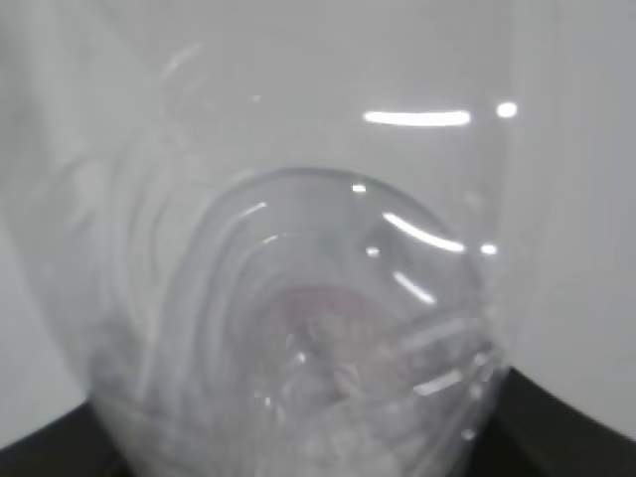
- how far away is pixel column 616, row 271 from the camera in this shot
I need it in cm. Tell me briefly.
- In this image, the depth of pixel column 616, row 271 is roughly 24.5 centimeters.
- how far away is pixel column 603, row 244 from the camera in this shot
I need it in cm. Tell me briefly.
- In this image, the depth of pixel column 603, row 244 is roughly 24.7 centimeters.
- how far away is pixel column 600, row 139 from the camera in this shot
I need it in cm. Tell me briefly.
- In this image, the depth of pixel column 600, row 139 is roughly 25.2 centimeters.
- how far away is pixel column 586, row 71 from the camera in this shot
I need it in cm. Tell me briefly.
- In this image, the depth of pixel column 586, row 71 is roughly 25.8 centimeters.
